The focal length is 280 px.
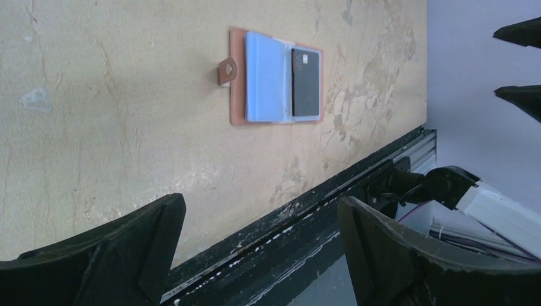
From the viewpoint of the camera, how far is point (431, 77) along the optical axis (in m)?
0.725

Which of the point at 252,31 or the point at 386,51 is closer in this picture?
the point at 252,31

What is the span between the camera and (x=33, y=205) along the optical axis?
19.9 cm

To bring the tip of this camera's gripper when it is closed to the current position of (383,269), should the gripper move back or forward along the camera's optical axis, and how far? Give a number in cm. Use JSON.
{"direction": "back", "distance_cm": 5.9}

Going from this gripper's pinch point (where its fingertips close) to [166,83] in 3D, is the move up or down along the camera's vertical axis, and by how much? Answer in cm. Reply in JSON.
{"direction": "up", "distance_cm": 9.1}

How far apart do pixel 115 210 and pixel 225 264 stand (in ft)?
0.467

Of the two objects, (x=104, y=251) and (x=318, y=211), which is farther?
(x=318, y=211)

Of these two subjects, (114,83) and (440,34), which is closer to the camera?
(114,83)

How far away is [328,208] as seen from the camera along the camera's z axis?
0.451m

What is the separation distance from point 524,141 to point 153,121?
2.591 ft

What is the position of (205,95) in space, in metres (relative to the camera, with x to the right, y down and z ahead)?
(-0.071, -0.060, 0.284)

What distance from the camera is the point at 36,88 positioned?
0.194m

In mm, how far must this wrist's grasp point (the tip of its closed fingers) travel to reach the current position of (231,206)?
182

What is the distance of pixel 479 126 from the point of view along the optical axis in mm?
688

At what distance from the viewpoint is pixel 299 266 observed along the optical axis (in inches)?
15.97

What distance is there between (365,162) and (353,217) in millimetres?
428

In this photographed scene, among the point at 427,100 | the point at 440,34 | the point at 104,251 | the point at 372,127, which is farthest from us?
the point at 427,100

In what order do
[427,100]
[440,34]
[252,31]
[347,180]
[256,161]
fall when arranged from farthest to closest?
[427,100], [440,34], [347,180], [256,161], [252,31]

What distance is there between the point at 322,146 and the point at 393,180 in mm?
228

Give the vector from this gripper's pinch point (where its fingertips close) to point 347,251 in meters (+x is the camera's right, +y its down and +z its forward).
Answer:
(0.042, 0.022, -0.018)

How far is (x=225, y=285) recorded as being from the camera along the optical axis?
32.2 centimetres

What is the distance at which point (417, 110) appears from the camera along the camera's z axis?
0.680m

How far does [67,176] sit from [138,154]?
54 millimetres

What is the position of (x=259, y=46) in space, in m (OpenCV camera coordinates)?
(-0.016, -0.119, 0.303)

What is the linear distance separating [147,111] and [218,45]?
0.103 meters

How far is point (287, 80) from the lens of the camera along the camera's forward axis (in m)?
0.346

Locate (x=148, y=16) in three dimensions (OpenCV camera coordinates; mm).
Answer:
(-110, -121, 239)
